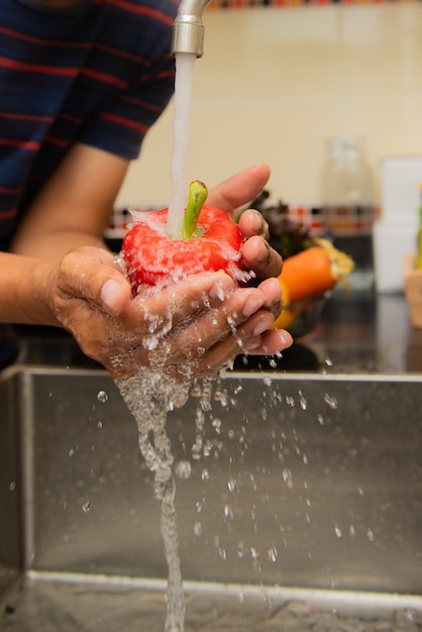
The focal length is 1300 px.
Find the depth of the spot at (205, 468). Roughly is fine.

Approx. 44 inches

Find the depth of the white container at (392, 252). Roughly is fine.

Approx. 71 inches

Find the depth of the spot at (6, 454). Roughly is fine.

Approx. 45 inches

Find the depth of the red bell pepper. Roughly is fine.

Approx. 34 inches

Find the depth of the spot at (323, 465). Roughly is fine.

Approx. 44 inches

